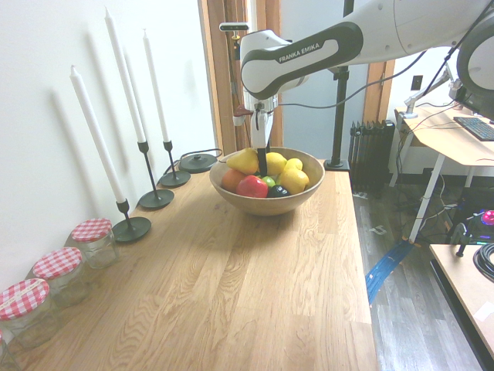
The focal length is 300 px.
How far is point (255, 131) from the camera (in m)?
0.725
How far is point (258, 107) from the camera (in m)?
0.730
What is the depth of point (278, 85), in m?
0.596
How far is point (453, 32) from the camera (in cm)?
45.1
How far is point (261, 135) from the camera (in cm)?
72.6
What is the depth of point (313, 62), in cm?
53.8
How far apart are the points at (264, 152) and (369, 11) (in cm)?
38.9
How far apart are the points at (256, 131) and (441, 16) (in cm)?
40.1
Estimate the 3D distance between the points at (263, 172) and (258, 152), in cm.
6.6
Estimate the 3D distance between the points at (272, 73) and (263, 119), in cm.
14.4
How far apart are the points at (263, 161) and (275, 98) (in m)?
0.162
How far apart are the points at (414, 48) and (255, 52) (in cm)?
27.9
